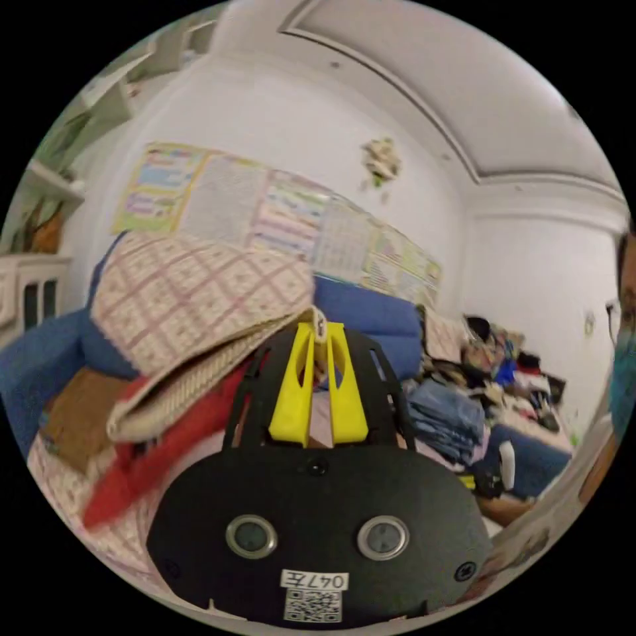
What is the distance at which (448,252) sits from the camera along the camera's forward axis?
2.444 metres

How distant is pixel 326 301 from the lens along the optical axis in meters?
1.176

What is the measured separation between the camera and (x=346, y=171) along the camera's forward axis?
54.77 inches

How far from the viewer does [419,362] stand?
159.8 cm

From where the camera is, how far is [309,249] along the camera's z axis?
1435 millimetres

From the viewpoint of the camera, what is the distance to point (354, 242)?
1.614 metres

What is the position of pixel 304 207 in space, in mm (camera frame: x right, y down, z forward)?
(-142, -946, 1322)

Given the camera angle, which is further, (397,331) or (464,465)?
(397,331)

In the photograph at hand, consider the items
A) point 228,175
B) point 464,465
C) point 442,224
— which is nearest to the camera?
point 464,465

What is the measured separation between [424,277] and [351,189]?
149.2 cm

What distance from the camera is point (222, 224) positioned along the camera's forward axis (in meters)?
1.085

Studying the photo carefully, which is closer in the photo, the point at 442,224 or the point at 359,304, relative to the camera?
the point at 359,304

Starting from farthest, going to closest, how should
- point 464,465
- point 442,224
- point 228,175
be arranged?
point 442,224 > point 228,175 > point 464,465

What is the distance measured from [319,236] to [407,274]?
1223 millimetres

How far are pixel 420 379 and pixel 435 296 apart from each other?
1.509 m

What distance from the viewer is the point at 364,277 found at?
1.754 m

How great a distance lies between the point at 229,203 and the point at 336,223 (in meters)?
0.894

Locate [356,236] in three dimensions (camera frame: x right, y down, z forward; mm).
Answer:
(317, -821, 1611)

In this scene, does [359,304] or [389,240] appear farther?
[389,240]

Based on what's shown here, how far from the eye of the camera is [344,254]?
1.595m

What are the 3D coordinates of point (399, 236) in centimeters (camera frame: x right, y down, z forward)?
(86.8, -100.0, 186.3)

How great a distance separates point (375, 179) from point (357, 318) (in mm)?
1522

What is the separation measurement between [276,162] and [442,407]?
84.94 inches
